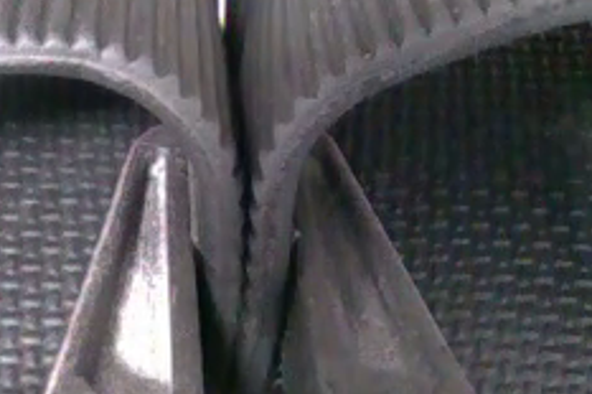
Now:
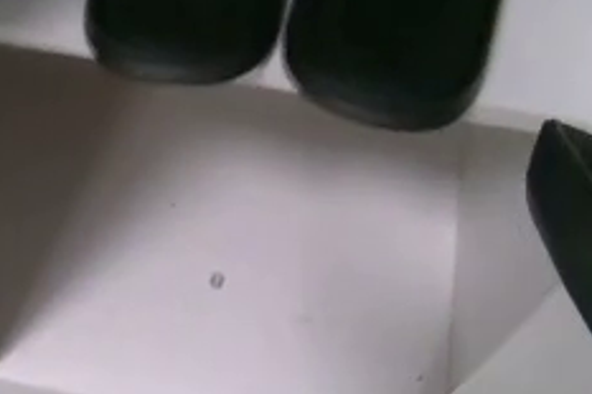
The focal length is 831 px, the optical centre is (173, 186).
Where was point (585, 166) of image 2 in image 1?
on the gripper
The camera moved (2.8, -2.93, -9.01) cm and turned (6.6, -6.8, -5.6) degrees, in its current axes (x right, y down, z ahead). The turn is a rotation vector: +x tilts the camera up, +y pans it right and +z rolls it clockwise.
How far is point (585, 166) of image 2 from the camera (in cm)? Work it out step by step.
Same point in image 1: it moves with the camera, so can't triangulate
Depth by eye: about 11.5 cm
